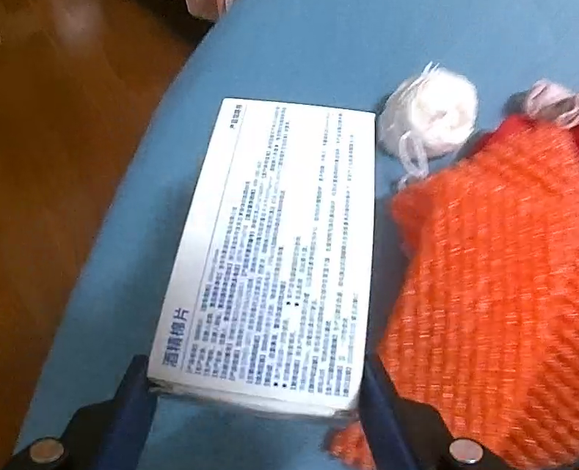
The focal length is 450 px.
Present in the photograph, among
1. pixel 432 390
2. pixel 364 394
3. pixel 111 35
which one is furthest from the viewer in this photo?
pixel 111 35

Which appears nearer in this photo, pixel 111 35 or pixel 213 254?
pixel 213 254

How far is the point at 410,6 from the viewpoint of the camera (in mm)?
349

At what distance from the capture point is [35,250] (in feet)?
2.659

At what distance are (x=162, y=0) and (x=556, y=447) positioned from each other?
1.428m

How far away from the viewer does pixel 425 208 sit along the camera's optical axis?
0.632ft

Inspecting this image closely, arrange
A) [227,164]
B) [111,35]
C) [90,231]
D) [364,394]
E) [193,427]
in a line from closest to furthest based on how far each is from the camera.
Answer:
[364,394] → [227,164] → [193,427] → [90,231] → [111,35]

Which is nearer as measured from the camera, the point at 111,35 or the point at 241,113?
the point at 241,113

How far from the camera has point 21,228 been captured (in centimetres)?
83.6

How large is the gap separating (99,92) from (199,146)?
0.917 meters

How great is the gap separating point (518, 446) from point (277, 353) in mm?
124

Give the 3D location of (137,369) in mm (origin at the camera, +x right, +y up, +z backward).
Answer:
(-37, -33, -103)

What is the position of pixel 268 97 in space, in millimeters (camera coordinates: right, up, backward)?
(-13, 91, -288)

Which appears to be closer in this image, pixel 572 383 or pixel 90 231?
pixel 572 383

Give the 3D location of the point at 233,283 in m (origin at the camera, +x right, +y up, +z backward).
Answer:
(-0.015, -0.013, -0.120)

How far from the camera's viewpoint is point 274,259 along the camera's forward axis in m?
0.124

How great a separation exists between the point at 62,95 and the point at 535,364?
1.185 metres

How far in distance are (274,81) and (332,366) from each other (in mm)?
233

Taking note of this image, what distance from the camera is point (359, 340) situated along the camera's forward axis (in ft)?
0.373

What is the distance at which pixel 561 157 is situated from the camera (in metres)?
0.188

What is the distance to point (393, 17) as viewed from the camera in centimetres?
33.9

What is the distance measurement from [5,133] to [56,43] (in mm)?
368

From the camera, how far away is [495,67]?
0.311 meters
